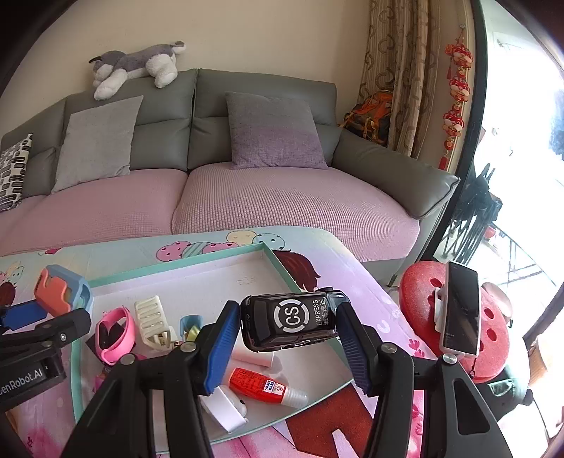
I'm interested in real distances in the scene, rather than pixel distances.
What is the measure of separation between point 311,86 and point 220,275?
1.151 m

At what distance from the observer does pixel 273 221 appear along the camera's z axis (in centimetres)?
49.3

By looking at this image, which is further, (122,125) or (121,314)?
(122,125)

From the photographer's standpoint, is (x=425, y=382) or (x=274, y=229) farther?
(x=274, y=229)

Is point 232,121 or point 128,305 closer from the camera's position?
point 128,305

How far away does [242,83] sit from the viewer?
80.1 cm

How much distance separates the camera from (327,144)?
39.82 inches

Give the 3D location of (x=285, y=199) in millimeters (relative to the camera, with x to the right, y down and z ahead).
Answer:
(-1, -130, 557)

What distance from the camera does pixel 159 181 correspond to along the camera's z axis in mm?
620

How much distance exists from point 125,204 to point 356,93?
1.610m

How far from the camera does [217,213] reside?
1.569 ft

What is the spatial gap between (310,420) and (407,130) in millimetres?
1230

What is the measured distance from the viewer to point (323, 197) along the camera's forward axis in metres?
0.606

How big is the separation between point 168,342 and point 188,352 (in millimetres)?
149

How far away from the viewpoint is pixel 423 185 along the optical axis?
672mm

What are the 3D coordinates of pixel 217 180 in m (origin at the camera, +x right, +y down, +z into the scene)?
(-0.211, -0.212, 0.625)

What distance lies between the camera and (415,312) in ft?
0.951

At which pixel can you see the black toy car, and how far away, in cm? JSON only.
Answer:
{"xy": [290, 322], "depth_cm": 10.4}
